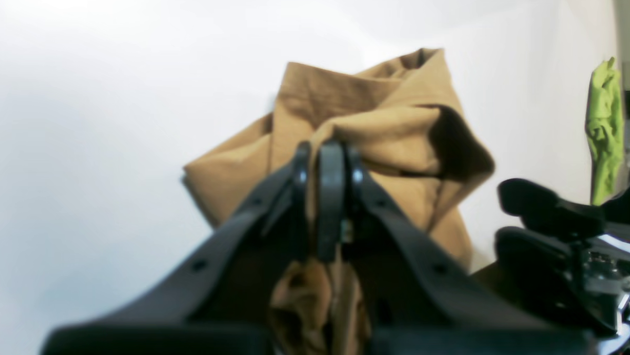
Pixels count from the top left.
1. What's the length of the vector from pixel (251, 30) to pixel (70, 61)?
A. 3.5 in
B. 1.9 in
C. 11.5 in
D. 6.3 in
A
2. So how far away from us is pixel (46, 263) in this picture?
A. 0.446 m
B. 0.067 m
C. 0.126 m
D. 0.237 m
C
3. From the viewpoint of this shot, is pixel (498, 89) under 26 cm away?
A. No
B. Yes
A
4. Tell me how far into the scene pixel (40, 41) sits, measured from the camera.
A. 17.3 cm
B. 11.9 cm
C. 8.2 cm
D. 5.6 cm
B
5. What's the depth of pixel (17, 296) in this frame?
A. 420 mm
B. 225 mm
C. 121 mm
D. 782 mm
C
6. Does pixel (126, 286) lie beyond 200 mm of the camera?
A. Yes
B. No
B
